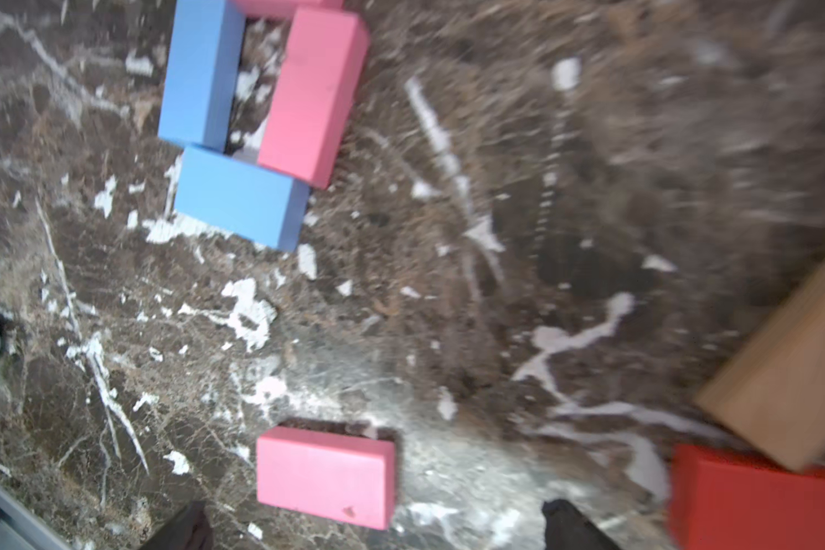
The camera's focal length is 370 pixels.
up/down in my cam frame to face the light-blue block at (210, 22)
Format: JSON
Answer:
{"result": "up"}
What left-right and up-down translation of the end effector aligns it with the red block at (816, 527), leaving depth alone? Measure in metres. Roughly is fine. Format: JSON Positive means right and down.
Answer:
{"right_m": 0.12, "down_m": 0.01}
Left or right of the gripper: the pink block at (325, 474)? Format: JSON
Answer:
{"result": "left"}
The light-blue block at (210, 22), left or right of the fingertips, and how much? Measure in metres. Roughly is fine. Format: JSON Count right as positive.
Answer:
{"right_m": -0.07}
